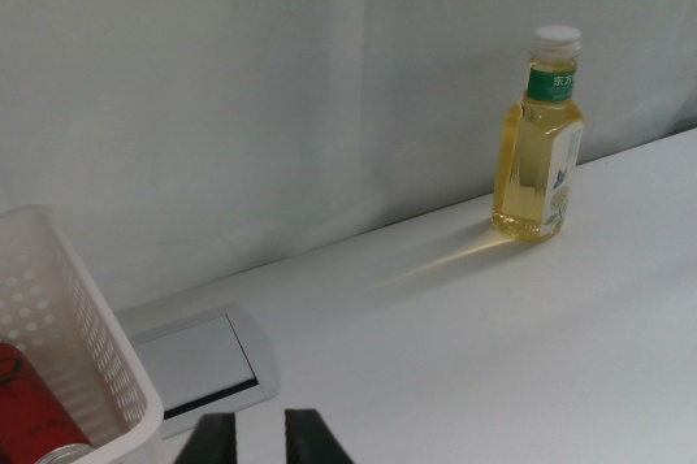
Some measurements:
the red soda can distance from lens: 37 centimeters.
the bottle at (545, 121) len: 20 centimeters.
